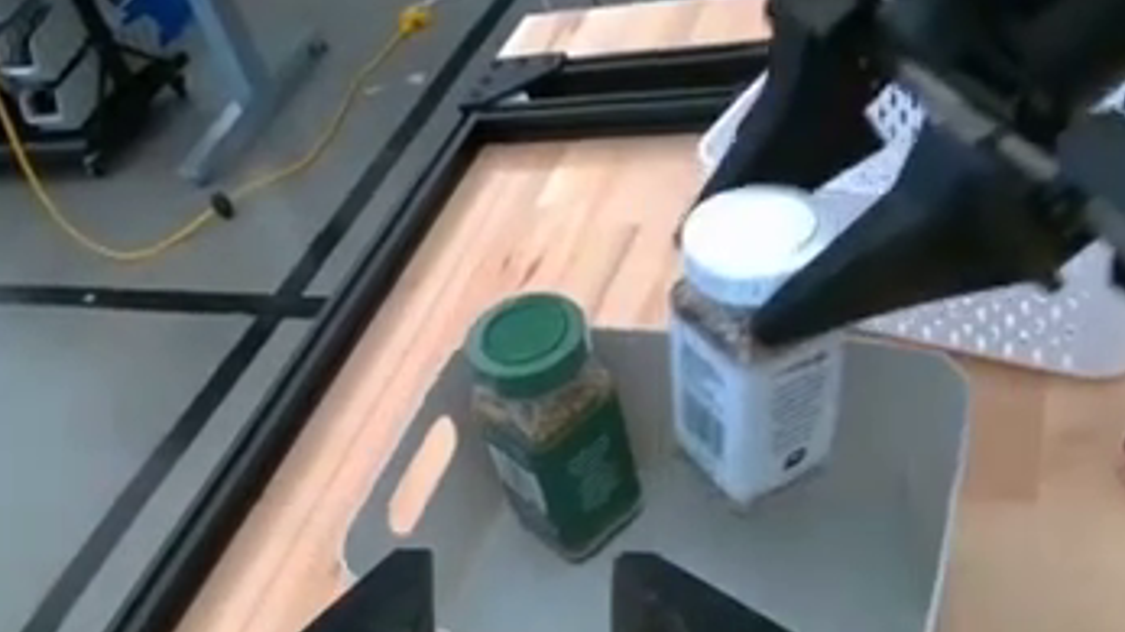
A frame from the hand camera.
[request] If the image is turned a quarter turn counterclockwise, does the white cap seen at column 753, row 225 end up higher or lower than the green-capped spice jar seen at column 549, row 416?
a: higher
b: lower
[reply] a
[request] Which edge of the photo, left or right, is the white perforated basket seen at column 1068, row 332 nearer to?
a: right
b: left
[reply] a
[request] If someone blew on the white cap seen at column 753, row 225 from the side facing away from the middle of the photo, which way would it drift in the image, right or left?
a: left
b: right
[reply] a
